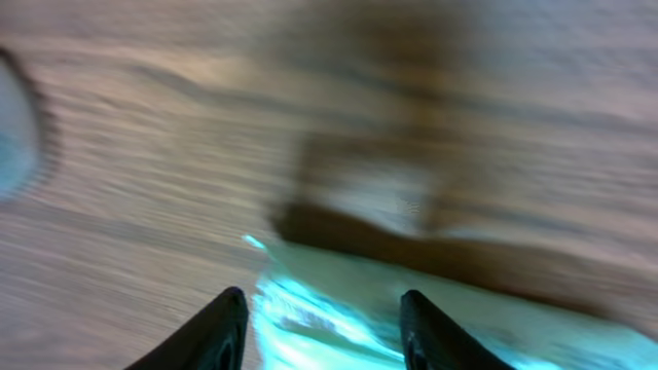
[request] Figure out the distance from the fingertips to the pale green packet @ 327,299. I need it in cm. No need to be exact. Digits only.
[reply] 2
